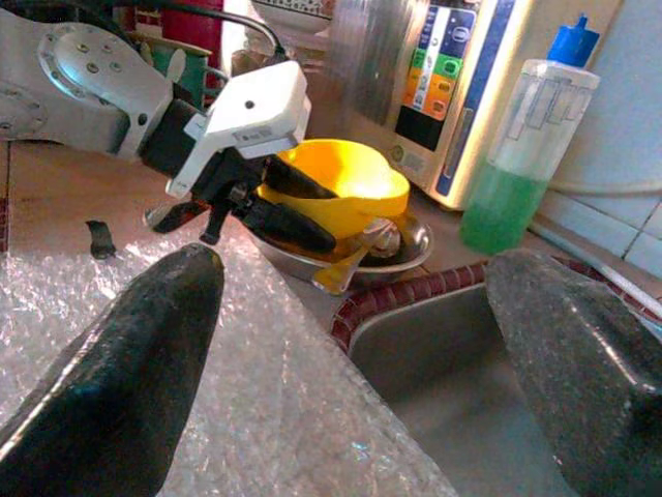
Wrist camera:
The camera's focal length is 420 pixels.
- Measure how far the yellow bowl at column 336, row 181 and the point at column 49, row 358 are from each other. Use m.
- Around 0.25 m.
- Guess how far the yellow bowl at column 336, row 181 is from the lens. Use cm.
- Around 36 cm.
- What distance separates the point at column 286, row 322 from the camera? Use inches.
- Around 9 in.
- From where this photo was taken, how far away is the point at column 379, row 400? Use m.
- Around 0.19 m.
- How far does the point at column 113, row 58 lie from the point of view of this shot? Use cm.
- Around 23 cm.
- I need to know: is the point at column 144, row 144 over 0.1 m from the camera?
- Yes.
